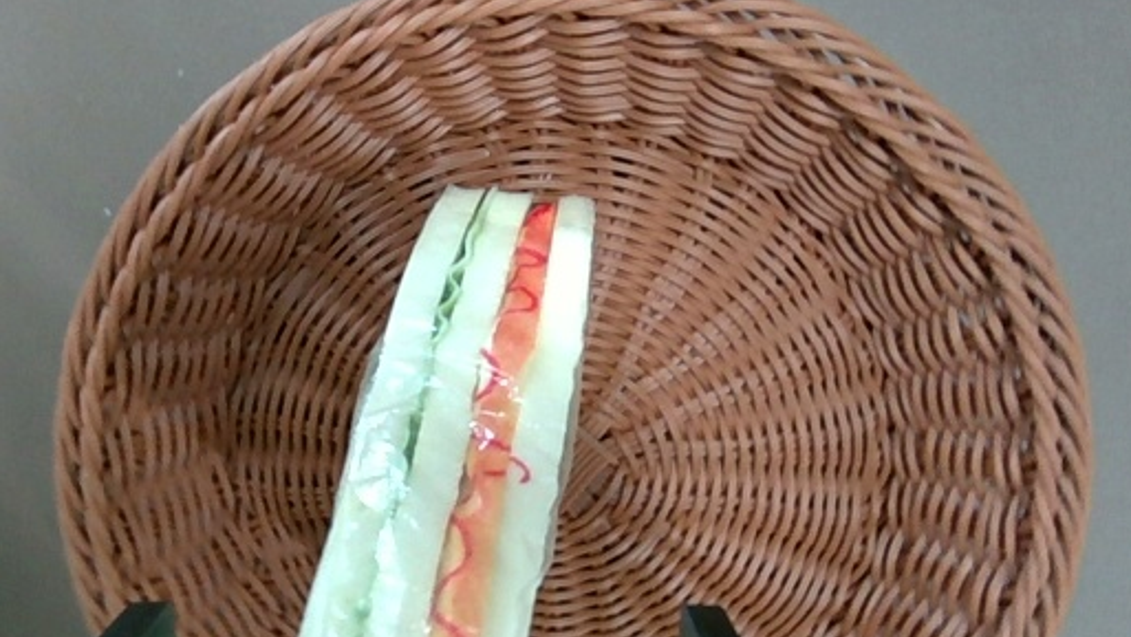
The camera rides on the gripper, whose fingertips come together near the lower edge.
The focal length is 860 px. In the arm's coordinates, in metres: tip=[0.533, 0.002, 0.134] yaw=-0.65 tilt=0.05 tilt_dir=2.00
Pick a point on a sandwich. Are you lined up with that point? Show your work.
Sandwich: pixel (459, 490)
Where the gripper would land: (445, 571)
Gap right in the picture: about 0.002 m
Gap up in the picture: about 0.014 m
Picture right, in the arm's axes = (cos(yaw), sin(yaw)) = (cos(-0.65), sin(-0.65)) = (0.796, -0.605)
Picture up, in the arm's axes = (-sin(yaw), cos(yaw)) = (0.605, 0.796)
Move = gap right * picture right + gap up * picture up = 0.002 * (0.796, -0.605) + 0.014 * (0.605, 0.796) = (0.010, 0.010) m
Target = tip + move = (0.533, 0.002) + (0.010, 0.010) = (0.543, 0.012) m
Length of the move = sqrt(0.010^2 + 0.010^2) = 0.014 m
Lined up (within 0.02 m)? 0.014 < 0.02, so yes
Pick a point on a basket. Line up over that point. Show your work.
Basket: pixel (825, 355)
Where the gripper would land: (445, 571)
Gap right in the picture: about 0.112 m
Gap up in the picture: about 0.031 m
Picture right, in the arm's axes = (cos(yaw), sin(yaw)) = (cos(-0.65), sin(-0.65)) = (0.796, -0.605)
Picture up, in the arm's axes = (-sin(yaw), cos(yaw)) = (0.605, 0.796)
Move = gap right * picture right + gap up * picture up = 0.112 * (0.796, -0.605) + 0.031 * (0.605, 0.796) = (0.108, -0.043) m
Target = tip + move = (0.533, 0.002) + (0.108, -0.043) = (0.641, -0.041) m
Length of the move = sqrt(0.108^2 + (-0.043)^2) = 0.116 m
Lined up before moving (within 0.02 m)? 0.116 >= 0.02, so no
